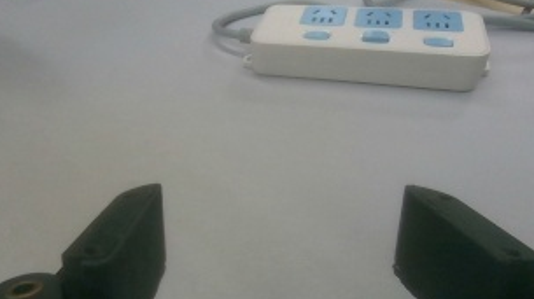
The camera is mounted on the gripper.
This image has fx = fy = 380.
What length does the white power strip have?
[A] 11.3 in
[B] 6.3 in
B
